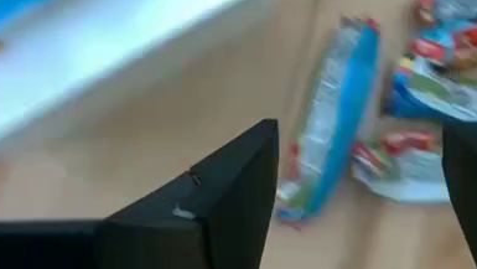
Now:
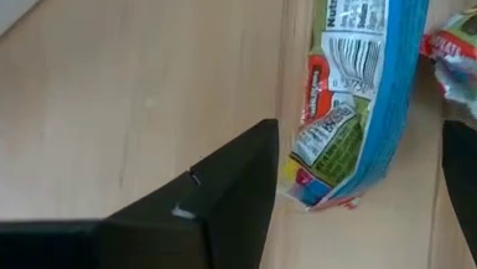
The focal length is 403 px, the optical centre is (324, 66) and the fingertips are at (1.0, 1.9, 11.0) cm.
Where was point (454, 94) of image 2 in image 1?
[361, 178]
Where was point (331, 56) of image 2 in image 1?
[305, 146]
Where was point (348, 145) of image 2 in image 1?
[306, 194]
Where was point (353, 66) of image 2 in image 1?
[314, 154]
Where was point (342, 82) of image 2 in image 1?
[308, 161]
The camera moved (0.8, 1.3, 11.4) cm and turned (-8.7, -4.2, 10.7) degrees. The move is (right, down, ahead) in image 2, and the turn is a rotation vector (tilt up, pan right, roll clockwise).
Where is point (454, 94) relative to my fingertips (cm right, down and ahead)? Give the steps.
Match in image 1: (361, 178)
Lens distortion: small
Corrected for the turn = (361, 178) rotated by (8.7, 4.2, -10.7) degrees = (404, 104)
Shift in x = 404 - 454 = -50 px
Pixels from centre = 404 - 324 = 80 px
Depth = (focal length × move right - pixels from centre × move ahead) / shift = (403 × 0.8 - 80 × 11.4) / (-50) = (322.4 - 912) / (-50) = -589.6 / (-50) = 11.8 cm
Right of the camera = (x - centre x) × depth / focal length = (454 - 324) × 11.8 / 403 = 3.8 cm
Down from the camera = (y - centre y) × depth / focal length = (94 - 66) × 11.8 / 403 = 0.8 cm
From the fingertips = (right, down, depth) - fingertips = (3.8, 0.8, 11.8) - (1.0, 1.9, 11.0) = (2.8, -1.1, 0.8) cm
If I closed now, would that point be between the fingertips? maybe
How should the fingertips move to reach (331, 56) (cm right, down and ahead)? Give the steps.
Match in image 1: (305, 146)
Lens distortion: small
Corrected for the turn = (305, 146) rotated by (8.7, 4.2, -10.7) degrees = (344, 83)
Shift in y = 83 - 56 = 27 px
Pixels from centre = 83 - 66 = 17 px
Depth = (focal length × move down - pixels from centre × move ahead) / shift = (403 × 1.3 - 17 × 11.4) / 27 = (523.9 - 193.8) / 27 = 330.1 / 27 = 12.2 cm
Right of the camera = (x - centre x) × depth / focal length = (331 - 324) × 12.2 / 403 = 0.2 cm
Down from the camera = (y - centre y) × depth / focal length = (56 - 66) × 12.2 / 403 = -0.3 cm
From the fingertips = (right, down, depth) - fingertips = (0.2, -0.3, 12.2) - (1.0, 1.9, 11.0) = (-0.8, -2.2, 1.2) cm
If I closed now, would that point be between the fingertips? no
